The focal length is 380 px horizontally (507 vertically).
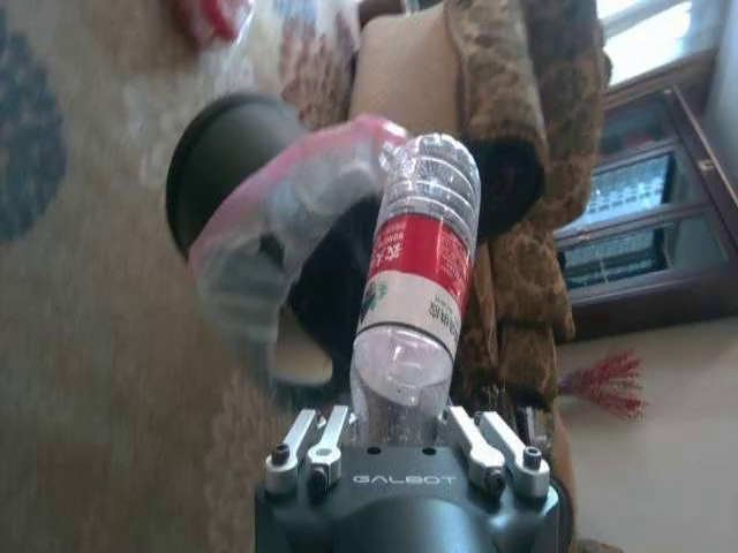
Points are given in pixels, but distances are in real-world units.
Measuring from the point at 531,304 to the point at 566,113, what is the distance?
1.949 feet

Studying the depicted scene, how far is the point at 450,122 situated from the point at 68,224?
3.009ft

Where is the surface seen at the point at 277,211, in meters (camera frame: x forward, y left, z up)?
(0.352, 0.091, 0.049)

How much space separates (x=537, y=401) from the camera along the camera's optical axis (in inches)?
61.94

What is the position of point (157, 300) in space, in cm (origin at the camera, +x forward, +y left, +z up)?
(61.9, 35.9, -2.5)

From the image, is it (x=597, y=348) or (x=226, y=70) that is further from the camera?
(x=597, y=348)

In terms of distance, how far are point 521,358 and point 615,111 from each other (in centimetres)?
274.6

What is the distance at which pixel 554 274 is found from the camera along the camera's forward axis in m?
1.61

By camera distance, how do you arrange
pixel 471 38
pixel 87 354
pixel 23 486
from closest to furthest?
pixel 23 486 → pixel 87 354 → pixel 471 38

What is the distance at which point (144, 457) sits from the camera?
0.57 meters

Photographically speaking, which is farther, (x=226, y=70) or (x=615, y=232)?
(x=615, y=232)

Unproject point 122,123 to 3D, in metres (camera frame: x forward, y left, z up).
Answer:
(0.598, 0.403, 0.189)

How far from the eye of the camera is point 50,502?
17.80 inches

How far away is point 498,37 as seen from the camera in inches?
37.94

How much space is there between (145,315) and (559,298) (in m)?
1.52

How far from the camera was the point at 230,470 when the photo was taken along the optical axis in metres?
0.71

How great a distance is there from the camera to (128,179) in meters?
0.60

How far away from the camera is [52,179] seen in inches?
19.55

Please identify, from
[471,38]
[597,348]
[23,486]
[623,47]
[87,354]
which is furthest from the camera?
[623,47]

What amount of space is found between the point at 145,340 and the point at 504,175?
835 mm

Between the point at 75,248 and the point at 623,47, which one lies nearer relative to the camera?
the point at 75,248

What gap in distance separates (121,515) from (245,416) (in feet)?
0.87

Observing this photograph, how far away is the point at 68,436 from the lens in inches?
18.78
